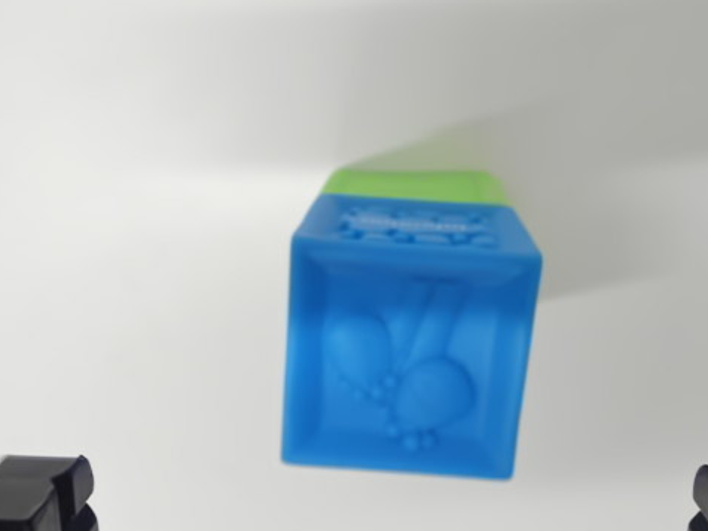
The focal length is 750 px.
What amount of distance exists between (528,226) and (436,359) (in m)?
0.109

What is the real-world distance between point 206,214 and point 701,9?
178 mm

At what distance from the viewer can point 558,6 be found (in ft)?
0.789

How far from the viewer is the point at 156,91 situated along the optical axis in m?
0.259

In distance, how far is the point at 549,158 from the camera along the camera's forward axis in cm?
25.3

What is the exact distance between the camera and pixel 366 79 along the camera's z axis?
252mm

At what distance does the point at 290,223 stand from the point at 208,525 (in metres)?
0.128

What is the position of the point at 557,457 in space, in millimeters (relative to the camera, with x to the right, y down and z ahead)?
(78, 74, 283)

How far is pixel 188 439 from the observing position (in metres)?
0.293

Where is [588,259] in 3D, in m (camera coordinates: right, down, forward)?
(0.083, -0.002, 0.261)

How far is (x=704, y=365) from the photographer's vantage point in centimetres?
26.8

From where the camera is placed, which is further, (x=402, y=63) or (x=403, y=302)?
(x=402, y=63)

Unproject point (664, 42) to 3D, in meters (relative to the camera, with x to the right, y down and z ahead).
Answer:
(0.100, -0.072, 0.240)

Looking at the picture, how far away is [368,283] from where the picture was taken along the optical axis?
0.531 ft

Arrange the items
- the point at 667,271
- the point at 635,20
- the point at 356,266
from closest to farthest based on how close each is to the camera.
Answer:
the point at 356,266, the point at 635,20, the point at 667,271

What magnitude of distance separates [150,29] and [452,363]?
15.8 centimetres

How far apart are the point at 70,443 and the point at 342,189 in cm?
15.2

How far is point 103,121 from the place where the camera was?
0.263 meters

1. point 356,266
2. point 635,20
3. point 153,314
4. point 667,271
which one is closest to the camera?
point 356,266

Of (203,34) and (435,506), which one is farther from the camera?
(435,506)

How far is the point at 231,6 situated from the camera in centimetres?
24.9

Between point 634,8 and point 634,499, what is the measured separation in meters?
0.180

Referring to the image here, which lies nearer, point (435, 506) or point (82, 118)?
point (82, 118)
